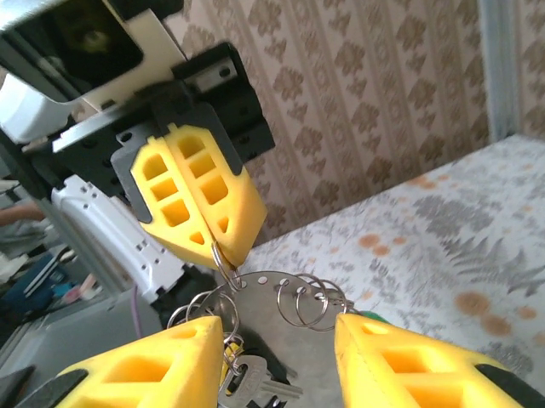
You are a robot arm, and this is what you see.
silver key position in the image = (x=256, y=387)
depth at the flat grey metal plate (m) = 0.139
